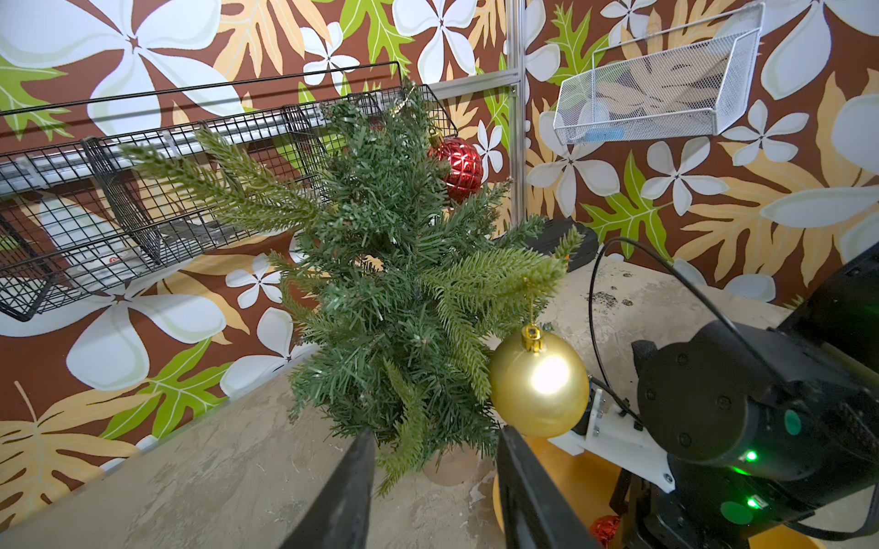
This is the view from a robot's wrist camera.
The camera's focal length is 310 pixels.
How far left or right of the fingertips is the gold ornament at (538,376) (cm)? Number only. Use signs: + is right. 5.3
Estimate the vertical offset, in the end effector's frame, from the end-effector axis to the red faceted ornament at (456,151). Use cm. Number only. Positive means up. 5.7
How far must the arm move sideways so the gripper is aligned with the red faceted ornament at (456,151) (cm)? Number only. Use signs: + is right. 1.5
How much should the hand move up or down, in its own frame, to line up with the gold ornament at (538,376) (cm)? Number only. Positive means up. -3.2
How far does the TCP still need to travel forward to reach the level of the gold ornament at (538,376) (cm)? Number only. 6.0
